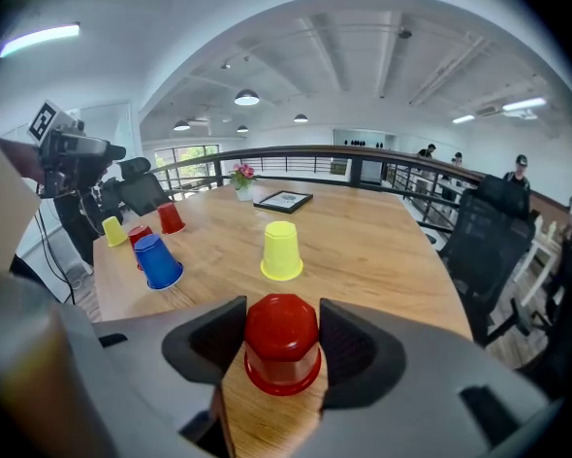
Measured from the camera, the table located at x=386, y=245 is 0.30 meters away.
From the lens, the red cup located at x=281, y=350 is about 0.07 meters away.
The spot at x=200, y=184 and the spot at x=273, y=268 differ in depth, and the closer of them is the spot at x=273, y=268.
Measured from the camera, the spot at x=409, y=182 is 2.86 meters away.
Between the spot at x=340, y=284 and the spot at x=275, y=136, the one that lies farther from the camera is the spot at x=275, y=136.
The distance between the lens and the spot at x=335, y=172 is 5.46 meters.
